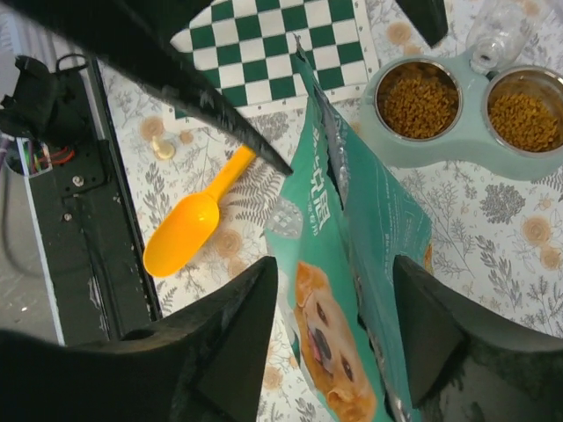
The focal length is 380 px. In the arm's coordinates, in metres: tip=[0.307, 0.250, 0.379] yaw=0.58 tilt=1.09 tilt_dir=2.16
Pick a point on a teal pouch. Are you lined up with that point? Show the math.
Teal pouch: at (313, 251)
Spot straight below the gripper: (338, 271)
Gap right in the image ≈ -0.017 m
Gap up in the image ≈ 0.016 m
Image right, in the arm's axes = (cos(yaw), sin(yaw)) = (cos(0.58), sin(0.58)) = (0.836, 0.548)
Image up, in the arm's axes = (-sin(yaw), cos(yaw)) = (-0.548, 0.836)
Move = gap right × image right + gap up × image up = -0.017 × (0.836, 0.548) + 0.016 × (-0.548, 0.836) = (-0.023, 0.004) m
New position = tip + move = (0.307, 0.250) + (-0.023, 0.004) = (0.284, 0.254) m
Length of the move = √((-0.023)² + 0.004²) = 0.023 m
Lined up (within 0.02 m)? 0.023 ≥ 0.02, so no
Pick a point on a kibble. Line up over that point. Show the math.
Kibble: at (420, 109)
Spot straight below the gripper: (338, 271)
Gap right in the image ≈ 0.106 m
Gap up in the image ≈ 0.240 m
Image right, in the arm's axes = (cos(yaw), sin(yaw)) = (cos(0.58), sin(0.58)) = (0.836, 0.548)
Image up, in the arm's axes = (-sin(yaw), cos(yaw)) = (-0.548, 0.836)
Move = gap right × image right + gap up × image up = 0.106 × (0.836, 0.548) + 0.240 × (-0.548, 0.836) = (-0.043, 0.259) m
New position = tip + move = (0.307, 0.250) + (-0.043, 0.259) = (0.264, 0.509) m
Length of the move = √((-0.043)² + 0.259²) = 0.263 m
Lined up to begin with (within 0.02 m)? 0.263 ≥ 0.02, so no
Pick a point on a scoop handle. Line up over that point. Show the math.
Scoop handle: at (213, 191)
Spot straight below the gripper: (338, 271)
Gap right in the image ≈ -0.175 m
Gap up in the image ≈ 0.128 m
Image right, in the arm's axes = (cos(yaw), sin(yaw)) = (cos(0.58), sin(0.58)) = (0.836, 0.548)
Image up, in the arm's axes = (-sin(yaw), cos(yaw)) = (-0.548, 0.836)
Move = gap right × image right + gap up × image up = -0.175 × (0.836, 0.548) + 0.128 × (-0.548, 0.836) = (-0.216, 0.011) m
New position = tip + move = (0.307, 0.250) + (-0.216, 0.011) = (0.091, 0.261) m
Length of the move = √((-0.216)² + 0.011²) = 0.216 m
Lined up to begin with (within 0.02 m)? 0.216 ≥ 0.02, so no
